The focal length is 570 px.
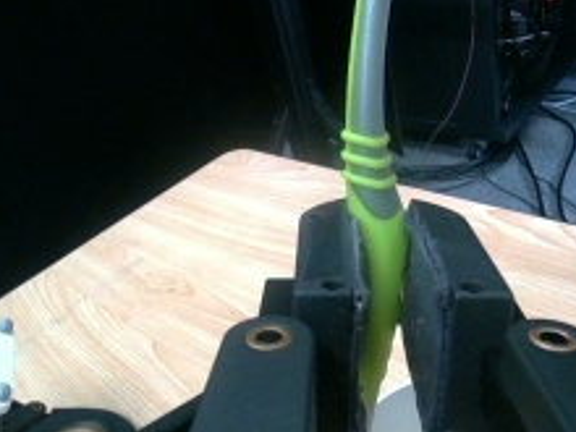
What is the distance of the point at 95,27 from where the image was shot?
121.0 cm

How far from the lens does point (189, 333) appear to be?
1.368 feet

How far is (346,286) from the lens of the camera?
7.7 centimetres

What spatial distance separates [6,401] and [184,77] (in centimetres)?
125.0

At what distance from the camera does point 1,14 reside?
42.11 inches

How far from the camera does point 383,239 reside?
0.10 metres

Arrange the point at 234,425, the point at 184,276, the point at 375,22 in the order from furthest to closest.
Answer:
1. the point at 184,276
2. the point at 375,22
3. the point at 234,425

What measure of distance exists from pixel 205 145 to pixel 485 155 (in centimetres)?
81.9

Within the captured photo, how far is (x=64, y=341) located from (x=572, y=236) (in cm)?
38.5

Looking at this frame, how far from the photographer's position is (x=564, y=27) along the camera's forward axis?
5.841ft

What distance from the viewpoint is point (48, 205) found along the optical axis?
1.20m

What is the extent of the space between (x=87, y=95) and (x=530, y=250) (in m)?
1.05

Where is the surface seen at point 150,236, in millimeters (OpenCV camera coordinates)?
(-128, 20, 543)

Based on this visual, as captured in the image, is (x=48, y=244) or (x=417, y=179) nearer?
(x=48, y=244)

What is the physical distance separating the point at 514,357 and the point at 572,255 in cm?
35.7

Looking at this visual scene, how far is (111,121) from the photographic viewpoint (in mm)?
1273

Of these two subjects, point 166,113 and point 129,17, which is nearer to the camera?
point 129,17

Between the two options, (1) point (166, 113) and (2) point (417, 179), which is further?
(2) point (417, 179)

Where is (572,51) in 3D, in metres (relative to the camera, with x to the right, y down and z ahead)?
(0.935, -0.543, 1.820)

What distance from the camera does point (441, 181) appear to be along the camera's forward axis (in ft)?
5.28

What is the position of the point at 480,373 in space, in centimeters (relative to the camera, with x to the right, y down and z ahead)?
(2.6, 2.1, 7.6)

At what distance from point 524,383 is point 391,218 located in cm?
3.8

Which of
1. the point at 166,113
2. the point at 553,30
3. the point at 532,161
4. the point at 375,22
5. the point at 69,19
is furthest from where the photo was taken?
the point at 553,30
